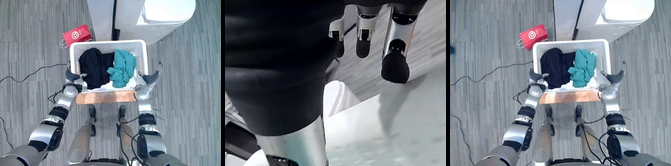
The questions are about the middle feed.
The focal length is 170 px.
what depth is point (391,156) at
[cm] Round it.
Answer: 11 cm
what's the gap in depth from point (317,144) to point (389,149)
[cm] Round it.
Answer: 5 cm
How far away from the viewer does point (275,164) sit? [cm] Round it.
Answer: 6 cm
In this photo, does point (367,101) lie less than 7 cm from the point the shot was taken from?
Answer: No
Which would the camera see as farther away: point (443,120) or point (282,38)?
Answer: Point (443,120)
